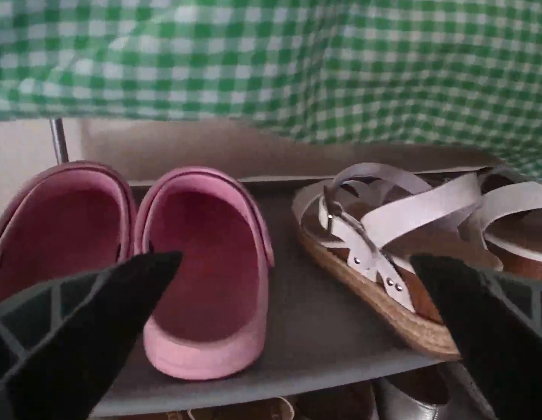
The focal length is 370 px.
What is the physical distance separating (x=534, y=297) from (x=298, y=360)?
182 millimetres

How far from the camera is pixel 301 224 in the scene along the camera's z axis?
0.341m

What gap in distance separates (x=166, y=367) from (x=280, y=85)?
0.184 metres

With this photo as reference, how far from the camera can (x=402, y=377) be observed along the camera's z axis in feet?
1.146

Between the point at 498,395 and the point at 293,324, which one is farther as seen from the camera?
the point at 293,324

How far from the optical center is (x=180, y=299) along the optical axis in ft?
0.800

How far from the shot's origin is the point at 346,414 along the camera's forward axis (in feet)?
1.035

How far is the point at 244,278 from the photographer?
0.260 meters

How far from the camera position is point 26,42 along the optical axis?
74 millimetres

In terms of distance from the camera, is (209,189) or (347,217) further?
(209,189)

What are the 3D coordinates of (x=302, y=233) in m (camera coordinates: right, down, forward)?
(0.028, 0.022, 0.336)

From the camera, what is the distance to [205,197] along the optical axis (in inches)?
12.69

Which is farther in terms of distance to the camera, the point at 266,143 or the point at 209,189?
the point at 266,143

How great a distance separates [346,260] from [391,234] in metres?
0.084

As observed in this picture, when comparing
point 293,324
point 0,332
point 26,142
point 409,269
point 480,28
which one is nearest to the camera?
point 0,332

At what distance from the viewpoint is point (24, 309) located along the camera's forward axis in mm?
75

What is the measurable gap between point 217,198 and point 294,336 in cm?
13.2

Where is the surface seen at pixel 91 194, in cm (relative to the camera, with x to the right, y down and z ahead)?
(-14.3, -1.0, 29.1)

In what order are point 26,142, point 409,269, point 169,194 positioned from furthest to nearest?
1. point 26,142
2. point 169,194
3. point 409,269

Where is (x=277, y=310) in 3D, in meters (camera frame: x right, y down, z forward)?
(0.005, 0.075, 0.279)

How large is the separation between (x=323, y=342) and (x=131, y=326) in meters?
0.177

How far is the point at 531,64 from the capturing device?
0.100 m

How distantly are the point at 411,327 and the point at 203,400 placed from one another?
0.131 meters
